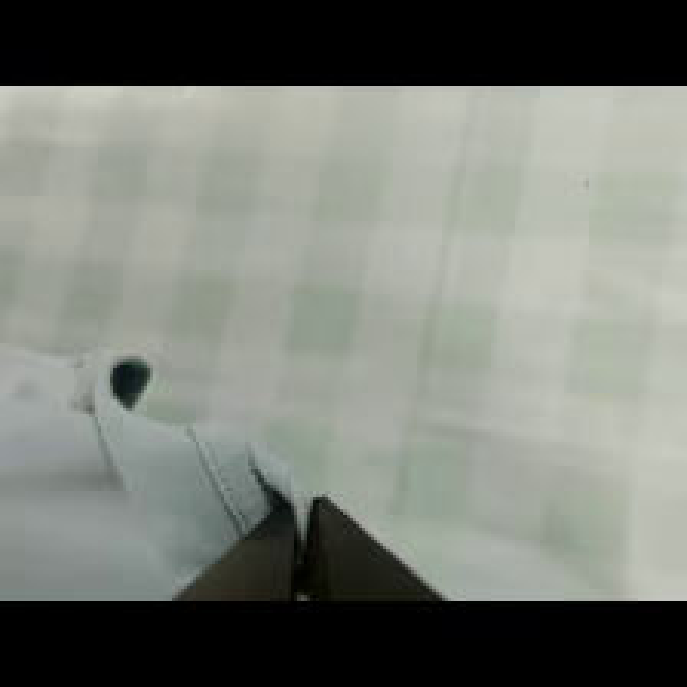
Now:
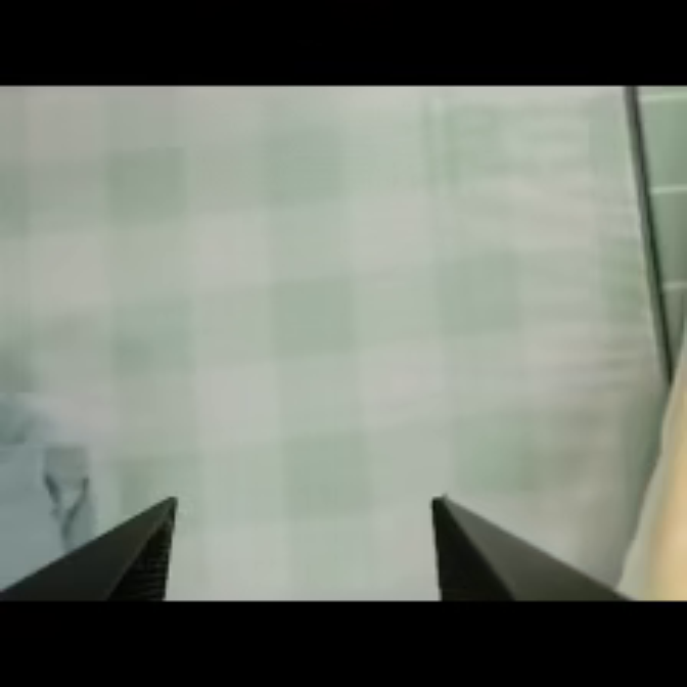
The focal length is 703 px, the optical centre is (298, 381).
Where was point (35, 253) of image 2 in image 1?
[644, 255]
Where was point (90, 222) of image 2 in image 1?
out of view
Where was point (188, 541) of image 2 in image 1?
out of view
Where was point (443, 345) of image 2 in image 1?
out of view
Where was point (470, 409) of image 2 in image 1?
out of view
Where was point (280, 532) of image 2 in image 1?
out of view
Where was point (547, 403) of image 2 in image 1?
out of view
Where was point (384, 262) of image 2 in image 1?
out of view
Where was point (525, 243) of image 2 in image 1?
out of view
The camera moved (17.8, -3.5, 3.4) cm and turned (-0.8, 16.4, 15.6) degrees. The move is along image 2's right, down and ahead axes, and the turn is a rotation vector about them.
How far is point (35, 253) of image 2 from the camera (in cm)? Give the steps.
Same point in image 1: (644, 255)
Lens distortion: small
Corrected for the turn = (644, 255) rotated by (0.8, -16.4, -15.6) degrees = (380, 200)
Parallax in x = 380 - 35 = 345 px
Pixels from centre = 380 - 298 = 82 px
Depth = (focal length * move right - pixels from centre * move ahead) / parallax = (703 * 17.8 - 82 * 3.4) / 345 = (12513.4 - 278.8) / 345 = 12234.6 / 345 = 35.5 cm
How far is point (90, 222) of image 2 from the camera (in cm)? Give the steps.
Same point in image 1: out of view, so can't triangulate
Estimated depth ≈ 35.8 cm
